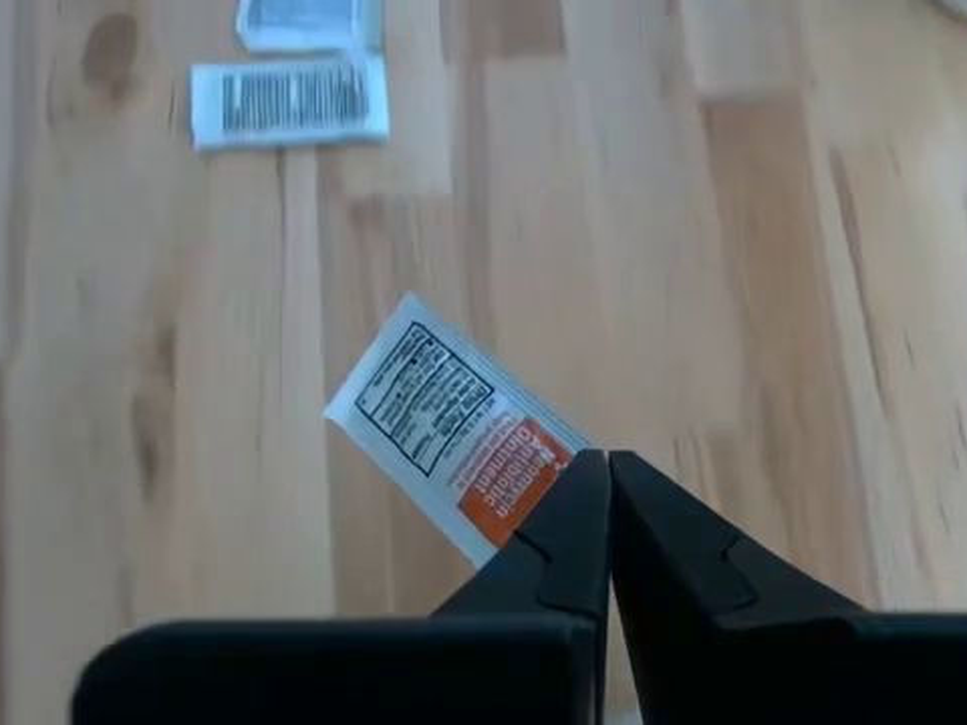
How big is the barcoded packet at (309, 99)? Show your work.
True size ≈ 6.4 cm
Endpoints: (193, 106), (386, 95)
Size in pixels = √((386 - 193)² + (106 - 95)²) = 193 px
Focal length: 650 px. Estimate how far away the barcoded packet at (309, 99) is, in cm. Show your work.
Depth = focal length · true size / size in pixels = 650 · 6.4 / 193 = 21.6 cm
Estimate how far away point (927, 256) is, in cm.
22.8
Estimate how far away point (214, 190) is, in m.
0.212
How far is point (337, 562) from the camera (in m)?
0.193
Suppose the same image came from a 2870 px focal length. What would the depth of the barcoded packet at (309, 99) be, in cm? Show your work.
Depth = focal length · true size / size in pixels = 2870 · 6.4 / 193 = 95.2 cm
